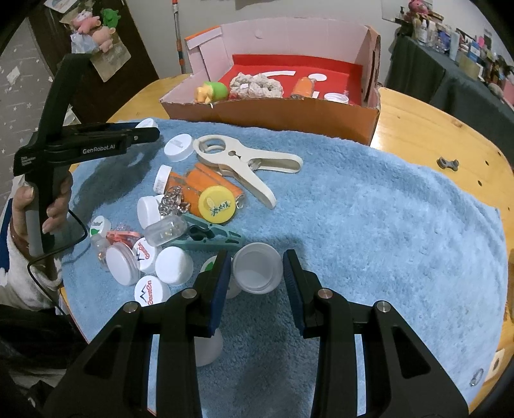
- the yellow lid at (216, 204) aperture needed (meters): 0.029
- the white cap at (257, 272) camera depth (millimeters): 113
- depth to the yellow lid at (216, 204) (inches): 5.8
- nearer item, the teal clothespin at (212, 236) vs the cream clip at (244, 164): teal clothespin
